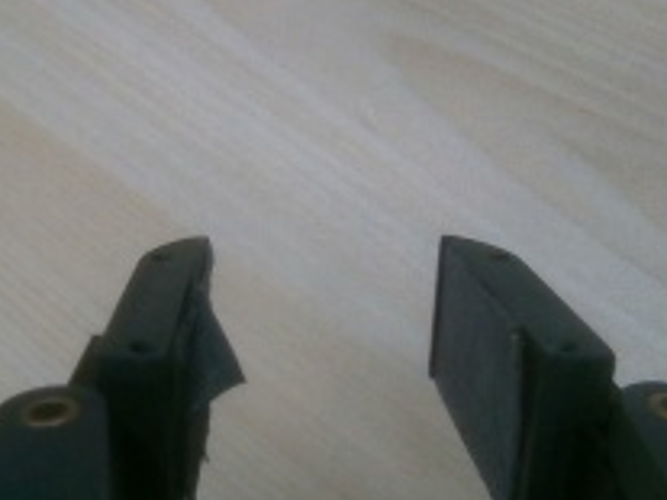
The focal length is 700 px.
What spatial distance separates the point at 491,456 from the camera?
0.09 metres

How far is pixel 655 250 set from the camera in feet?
0.49

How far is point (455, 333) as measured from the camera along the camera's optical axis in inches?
3.90

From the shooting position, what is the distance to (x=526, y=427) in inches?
3.03

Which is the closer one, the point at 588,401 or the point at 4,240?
the point at 588,401

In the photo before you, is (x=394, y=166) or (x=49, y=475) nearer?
(x=49, y=475)

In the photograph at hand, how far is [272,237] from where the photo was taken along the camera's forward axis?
0.16 metres

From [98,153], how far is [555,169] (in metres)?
0.11

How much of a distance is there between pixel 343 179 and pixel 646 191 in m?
0.06

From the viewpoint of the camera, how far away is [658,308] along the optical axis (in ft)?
0.48

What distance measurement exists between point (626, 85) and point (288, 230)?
80mm

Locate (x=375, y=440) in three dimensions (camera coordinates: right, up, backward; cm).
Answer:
(0.8, -3.9, -14.5)

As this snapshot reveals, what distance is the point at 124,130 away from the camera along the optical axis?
17.1 centimetres

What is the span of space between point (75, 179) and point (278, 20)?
6.4 cm

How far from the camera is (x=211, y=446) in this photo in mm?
148

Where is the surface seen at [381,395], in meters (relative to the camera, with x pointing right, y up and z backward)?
(0.010, -0.030, -0.148)

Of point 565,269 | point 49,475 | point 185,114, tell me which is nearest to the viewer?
point 49,475

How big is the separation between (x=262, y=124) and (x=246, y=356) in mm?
55

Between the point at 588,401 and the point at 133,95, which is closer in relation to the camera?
the point at 588,401

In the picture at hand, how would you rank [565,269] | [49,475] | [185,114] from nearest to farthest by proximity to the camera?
1. [49,475]
2. [565,269]
3. [185,114]

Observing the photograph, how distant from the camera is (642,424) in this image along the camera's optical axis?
0.07 meters

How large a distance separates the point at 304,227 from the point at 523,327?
8.5cm

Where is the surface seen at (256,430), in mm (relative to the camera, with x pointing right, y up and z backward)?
(-17, -38, -148)
